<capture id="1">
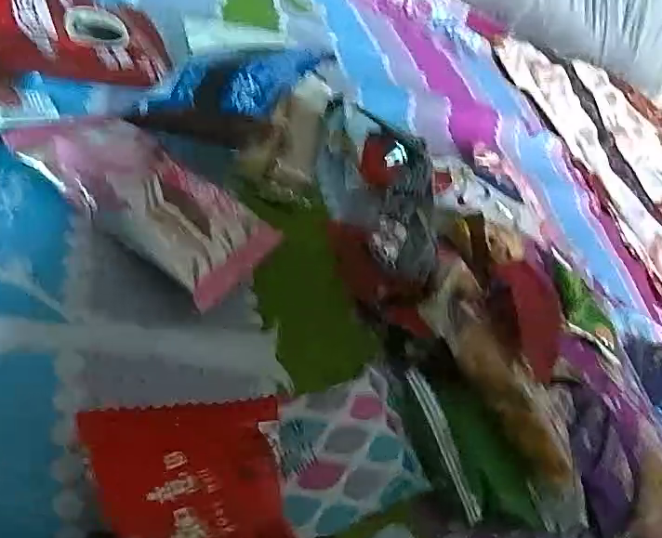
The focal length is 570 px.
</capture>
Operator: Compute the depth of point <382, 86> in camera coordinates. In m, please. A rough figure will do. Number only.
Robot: 0.39
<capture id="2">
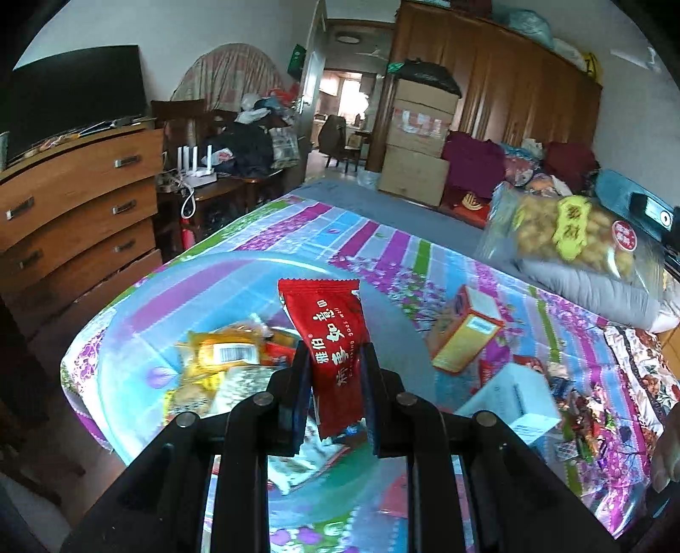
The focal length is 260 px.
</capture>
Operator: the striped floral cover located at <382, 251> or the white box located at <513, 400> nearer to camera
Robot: white box
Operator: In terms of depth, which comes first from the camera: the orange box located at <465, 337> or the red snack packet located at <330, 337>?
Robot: red snack packet
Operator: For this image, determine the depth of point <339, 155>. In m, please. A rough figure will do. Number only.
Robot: 4.05
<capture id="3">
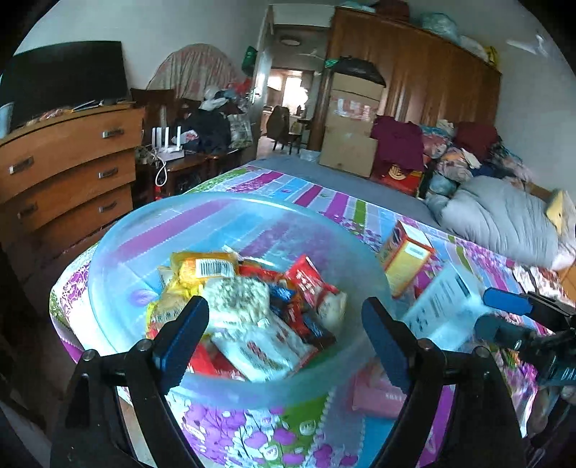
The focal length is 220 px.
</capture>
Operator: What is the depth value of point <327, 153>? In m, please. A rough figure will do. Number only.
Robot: 1.69
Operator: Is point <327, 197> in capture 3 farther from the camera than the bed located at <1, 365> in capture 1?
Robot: Yes.
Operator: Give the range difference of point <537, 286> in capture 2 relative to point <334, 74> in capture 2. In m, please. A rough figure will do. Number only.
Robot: -2.75
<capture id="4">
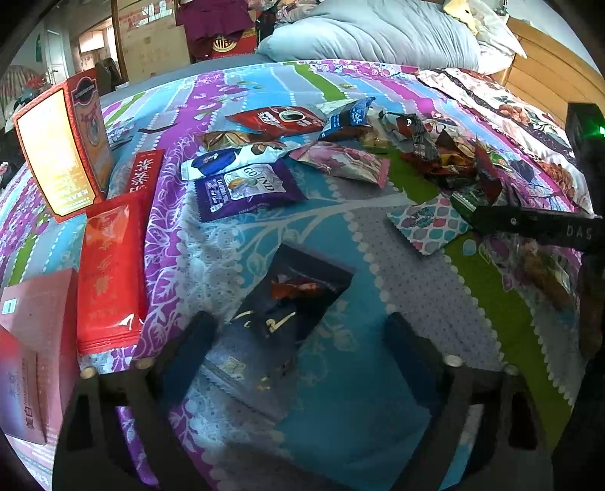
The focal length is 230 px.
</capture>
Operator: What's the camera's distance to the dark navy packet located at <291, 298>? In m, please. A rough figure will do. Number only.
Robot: 0.10
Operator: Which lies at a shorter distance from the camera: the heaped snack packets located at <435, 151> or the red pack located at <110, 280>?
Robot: red pack
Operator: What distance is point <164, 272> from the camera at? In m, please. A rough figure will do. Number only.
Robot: 0.12
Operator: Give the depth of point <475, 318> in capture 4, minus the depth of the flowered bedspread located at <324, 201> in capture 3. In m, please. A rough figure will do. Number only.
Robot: -0.69
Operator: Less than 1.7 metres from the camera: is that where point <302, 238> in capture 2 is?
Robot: Yes.
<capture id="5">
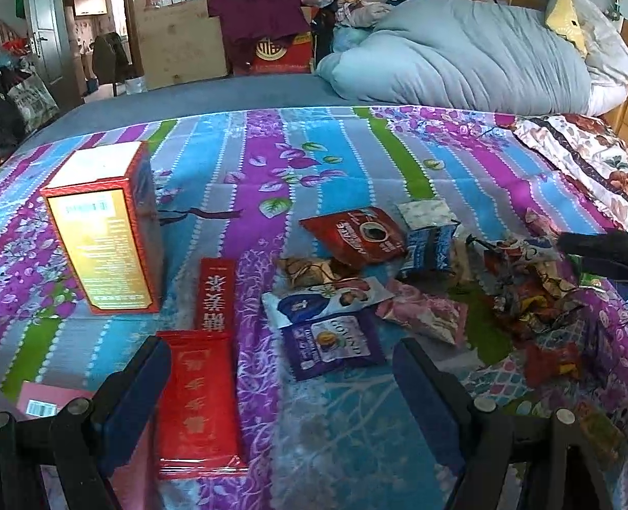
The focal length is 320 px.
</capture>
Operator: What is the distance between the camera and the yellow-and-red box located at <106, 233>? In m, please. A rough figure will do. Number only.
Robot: 0.20
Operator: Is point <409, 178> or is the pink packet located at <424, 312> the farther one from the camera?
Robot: point <409, 178>
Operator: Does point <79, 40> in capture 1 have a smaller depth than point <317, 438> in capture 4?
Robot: No.
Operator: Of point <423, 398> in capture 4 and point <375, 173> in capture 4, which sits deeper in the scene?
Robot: point <375, 173> in capture 4
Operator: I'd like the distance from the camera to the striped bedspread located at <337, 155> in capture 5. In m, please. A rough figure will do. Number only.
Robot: 0.51
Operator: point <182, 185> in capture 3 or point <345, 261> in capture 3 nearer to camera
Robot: point <345, 261> in capture 3
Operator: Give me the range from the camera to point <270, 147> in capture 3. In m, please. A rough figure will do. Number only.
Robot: 4.17
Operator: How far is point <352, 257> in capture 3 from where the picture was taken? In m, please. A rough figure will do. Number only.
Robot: 0.31
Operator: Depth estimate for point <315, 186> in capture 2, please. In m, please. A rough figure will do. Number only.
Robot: 1.16
